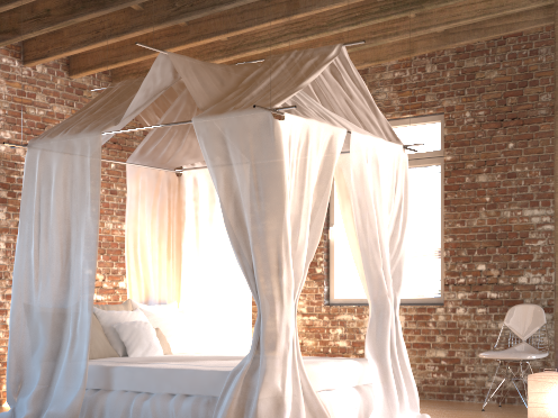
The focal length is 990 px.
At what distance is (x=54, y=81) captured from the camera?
9431 mm

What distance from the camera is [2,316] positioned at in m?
8.70

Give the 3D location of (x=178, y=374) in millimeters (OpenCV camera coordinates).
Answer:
(-661, 1095, 6465)

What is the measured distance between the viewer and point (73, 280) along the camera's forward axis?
22.9ft

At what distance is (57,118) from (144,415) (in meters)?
3.89

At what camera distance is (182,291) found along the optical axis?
8.86 meters

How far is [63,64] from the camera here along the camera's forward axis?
9.56 meters

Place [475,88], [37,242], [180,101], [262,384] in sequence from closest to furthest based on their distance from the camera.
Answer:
[262,384] < [37,242] < [180,101] < [475,88]

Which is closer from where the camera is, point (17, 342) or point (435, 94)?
point (17, 342)

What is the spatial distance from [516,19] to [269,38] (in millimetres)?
2181

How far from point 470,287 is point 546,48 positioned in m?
2.18

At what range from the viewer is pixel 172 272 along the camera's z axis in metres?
8.79

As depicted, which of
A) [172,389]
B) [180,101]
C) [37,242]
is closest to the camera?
[172,389]

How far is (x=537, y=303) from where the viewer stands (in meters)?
8.75

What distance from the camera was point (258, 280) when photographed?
6155 mm

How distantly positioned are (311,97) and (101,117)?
5.08ft

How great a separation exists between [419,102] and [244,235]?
374cm

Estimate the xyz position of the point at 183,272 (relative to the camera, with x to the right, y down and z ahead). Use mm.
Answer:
(-852, 571, 8855)

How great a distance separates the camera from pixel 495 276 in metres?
8.98

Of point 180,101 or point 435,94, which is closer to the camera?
point 180,101

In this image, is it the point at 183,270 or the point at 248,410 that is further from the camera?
the point at 183,270

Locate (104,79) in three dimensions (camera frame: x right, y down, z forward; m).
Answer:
(-1.76, -1.29, 10.01)

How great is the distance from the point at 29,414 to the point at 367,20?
4240 millimetres
